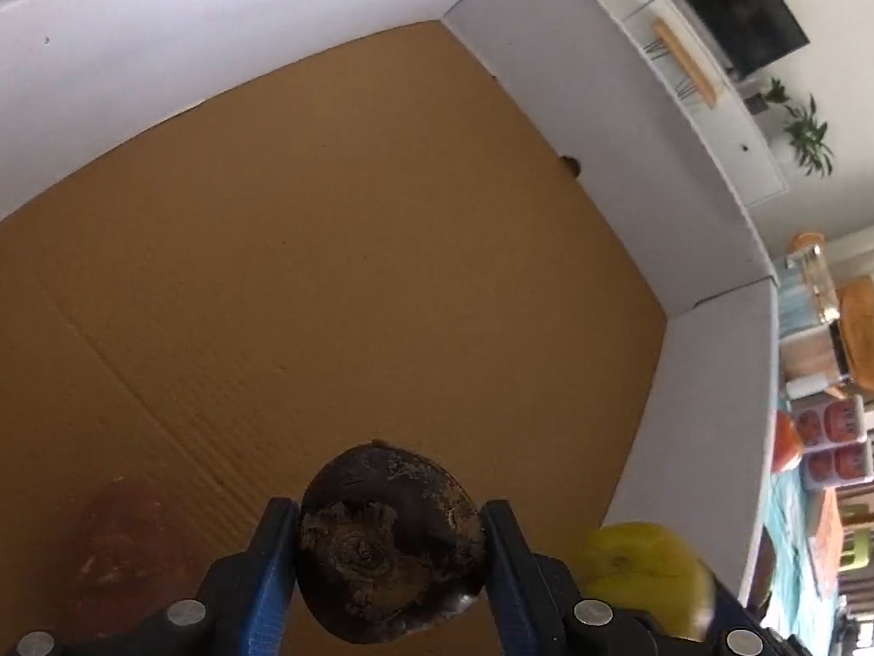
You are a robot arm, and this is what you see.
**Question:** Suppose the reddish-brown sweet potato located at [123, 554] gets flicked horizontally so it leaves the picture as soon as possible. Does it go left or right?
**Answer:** left

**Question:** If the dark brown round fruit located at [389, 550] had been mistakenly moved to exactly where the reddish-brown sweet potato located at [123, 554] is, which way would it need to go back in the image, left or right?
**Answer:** right

